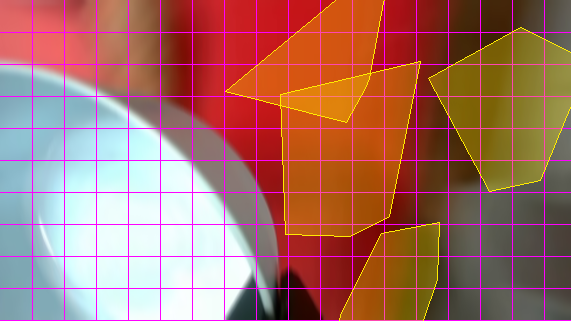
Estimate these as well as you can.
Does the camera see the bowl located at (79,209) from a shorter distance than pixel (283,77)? yes
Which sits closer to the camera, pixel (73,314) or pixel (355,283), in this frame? pixel (73,314)
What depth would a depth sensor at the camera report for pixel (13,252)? 143mm
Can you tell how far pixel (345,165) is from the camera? 208mm
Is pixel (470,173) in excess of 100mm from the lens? yes
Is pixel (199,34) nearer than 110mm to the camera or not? no
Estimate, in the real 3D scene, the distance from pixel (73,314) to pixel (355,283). 139mm
